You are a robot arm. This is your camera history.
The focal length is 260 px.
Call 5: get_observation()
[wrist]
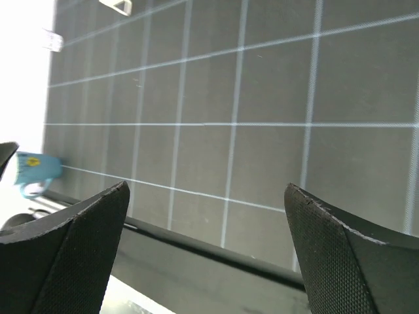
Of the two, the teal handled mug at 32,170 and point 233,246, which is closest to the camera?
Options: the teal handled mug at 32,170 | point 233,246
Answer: point 233,246
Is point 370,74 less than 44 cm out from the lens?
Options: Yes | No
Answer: Yes
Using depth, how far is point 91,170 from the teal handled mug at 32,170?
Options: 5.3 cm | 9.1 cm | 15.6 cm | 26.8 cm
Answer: 15.6 cm
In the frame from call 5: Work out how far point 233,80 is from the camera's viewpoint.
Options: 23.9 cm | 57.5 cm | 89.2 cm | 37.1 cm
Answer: 37.1 cm
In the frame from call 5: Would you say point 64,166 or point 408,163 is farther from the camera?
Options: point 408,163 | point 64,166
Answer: point 64,166
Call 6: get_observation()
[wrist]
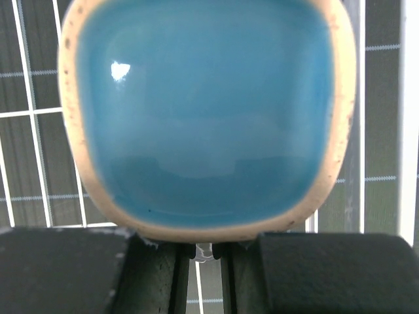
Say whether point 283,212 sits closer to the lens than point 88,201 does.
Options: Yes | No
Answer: Yes
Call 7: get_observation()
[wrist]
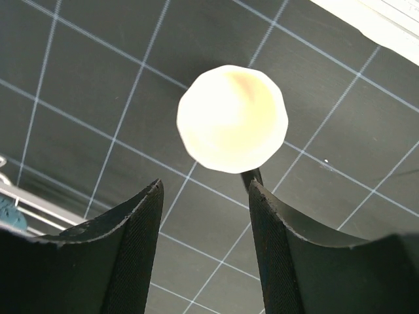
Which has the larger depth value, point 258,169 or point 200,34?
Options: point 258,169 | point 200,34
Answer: point 258,169
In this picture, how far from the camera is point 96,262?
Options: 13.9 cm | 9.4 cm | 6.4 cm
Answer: 6.4 cm
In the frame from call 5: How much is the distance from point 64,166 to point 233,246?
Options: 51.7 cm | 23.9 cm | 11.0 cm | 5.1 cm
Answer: 51.7 cm
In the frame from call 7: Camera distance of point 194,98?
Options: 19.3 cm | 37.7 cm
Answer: 19.3 cm
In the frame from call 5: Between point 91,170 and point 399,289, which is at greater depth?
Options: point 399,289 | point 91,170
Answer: point 91,170
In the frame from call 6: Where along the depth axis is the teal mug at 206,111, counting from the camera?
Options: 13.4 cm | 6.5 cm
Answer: 6.5 cm
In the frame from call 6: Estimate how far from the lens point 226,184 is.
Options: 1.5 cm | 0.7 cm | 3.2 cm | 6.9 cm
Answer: 6.9 cm
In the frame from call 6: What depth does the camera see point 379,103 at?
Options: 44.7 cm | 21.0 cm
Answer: 21.0 cm
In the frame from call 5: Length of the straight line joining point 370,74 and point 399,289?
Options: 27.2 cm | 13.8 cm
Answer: 27.2 cm
